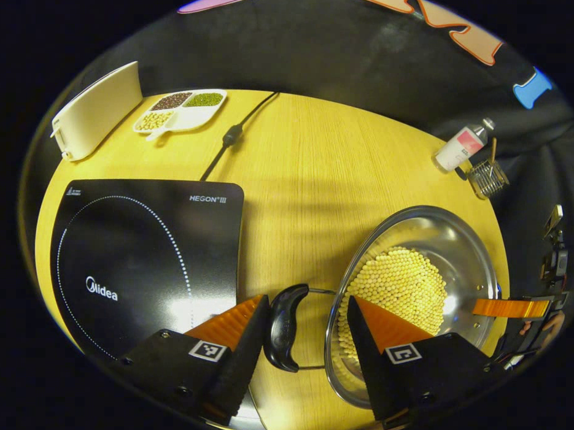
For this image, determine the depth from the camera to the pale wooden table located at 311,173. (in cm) 25.1 cm
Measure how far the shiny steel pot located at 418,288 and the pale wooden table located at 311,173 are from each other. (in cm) 22.0 cm
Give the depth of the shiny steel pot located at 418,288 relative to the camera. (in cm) 18.5 cm
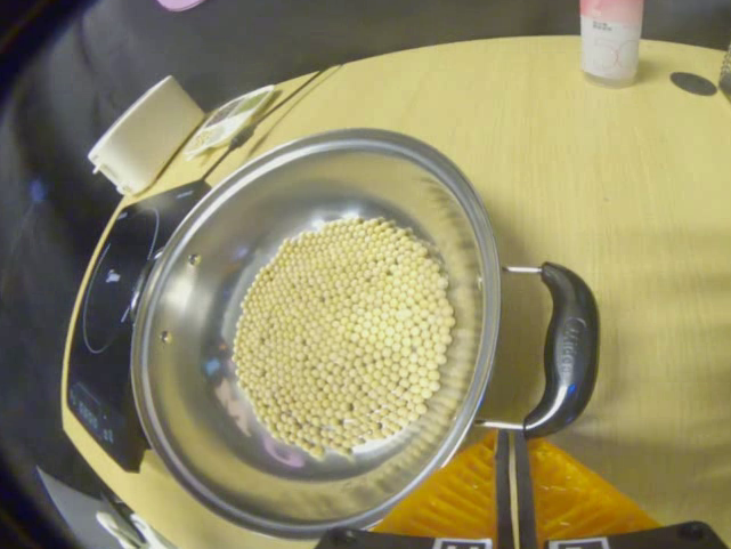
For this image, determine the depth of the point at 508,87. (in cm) 32.2 cm
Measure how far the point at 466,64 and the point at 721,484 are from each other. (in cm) 52.8 cm
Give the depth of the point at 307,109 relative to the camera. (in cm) 46.1 cm
